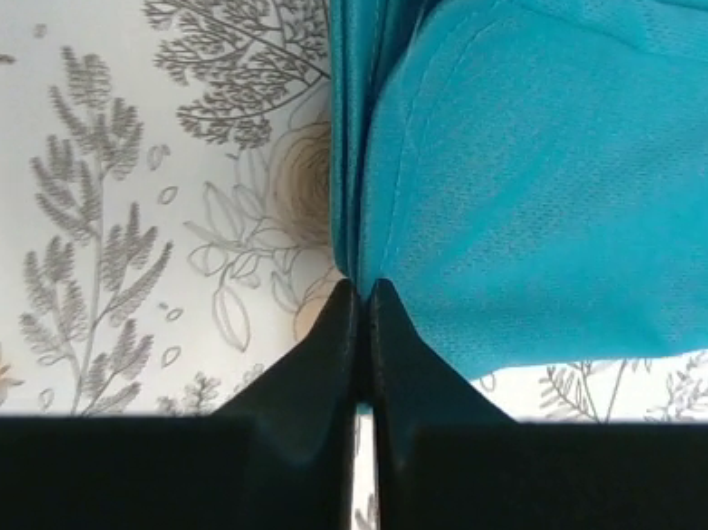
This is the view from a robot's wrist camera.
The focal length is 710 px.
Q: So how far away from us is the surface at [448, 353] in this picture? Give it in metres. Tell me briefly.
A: Measured from the camera, the surface at [448, 353] is 0.199 metres away.
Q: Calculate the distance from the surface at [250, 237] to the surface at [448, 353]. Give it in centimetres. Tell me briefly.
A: Measured point to point, the surface at [250, 237] and the surface at [448, 353] are 6.3 centimetres apart.
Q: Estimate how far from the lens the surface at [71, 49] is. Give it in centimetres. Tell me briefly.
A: Measured from the camera, the surface at [71, 49] is 16.6 centimetres away.
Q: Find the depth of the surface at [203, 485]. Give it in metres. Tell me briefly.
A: Looking through the camera, the surface at [203, 485] is about 0.033 metres away.
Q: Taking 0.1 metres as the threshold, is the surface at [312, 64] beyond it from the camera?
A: Yep.
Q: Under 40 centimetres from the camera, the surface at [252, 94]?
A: Yep.
